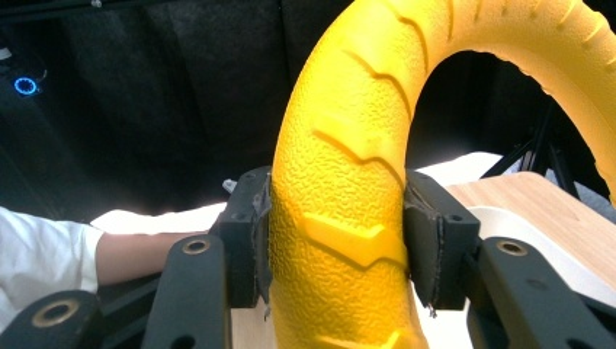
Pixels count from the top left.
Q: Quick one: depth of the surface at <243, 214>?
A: 76 mm
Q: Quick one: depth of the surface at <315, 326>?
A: 78 mm
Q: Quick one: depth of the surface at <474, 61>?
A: 1287 mm
